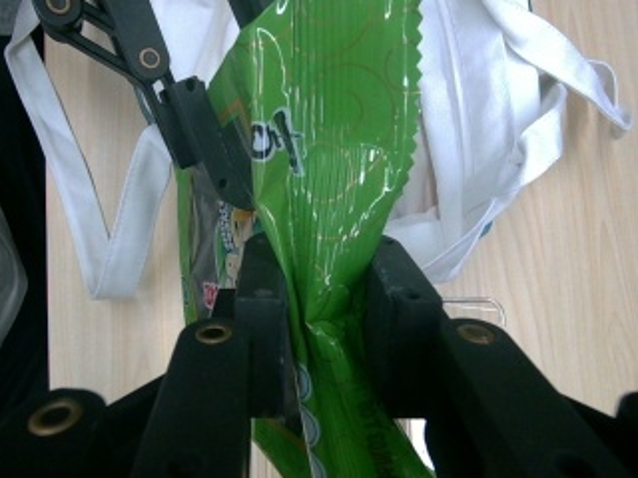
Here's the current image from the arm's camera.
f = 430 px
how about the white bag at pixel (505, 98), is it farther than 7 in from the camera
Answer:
Yes.
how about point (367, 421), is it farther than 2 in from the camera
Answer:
Yes.
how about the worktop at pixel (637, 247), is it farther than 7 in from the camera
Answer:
Yes.
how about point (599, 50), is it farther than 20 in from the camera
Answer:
No.
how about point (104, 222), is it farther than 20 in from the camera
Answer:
No.
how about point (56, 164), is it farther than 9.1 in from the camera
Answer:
Yes.
